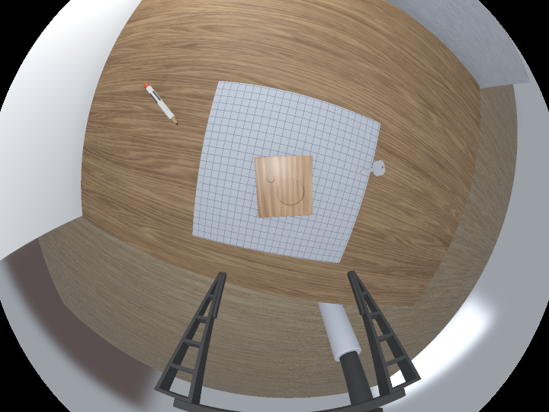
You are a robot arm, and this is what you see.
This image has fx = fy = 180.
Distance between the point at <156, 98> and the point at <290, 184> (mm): 269
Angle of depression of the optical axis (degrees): 75
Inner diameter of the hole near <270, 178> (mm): 12
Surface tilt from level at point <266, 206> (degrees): 0
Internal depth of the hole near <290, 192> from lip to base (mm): 5
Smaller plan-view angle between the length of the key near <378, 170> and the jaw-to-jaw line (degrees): 15
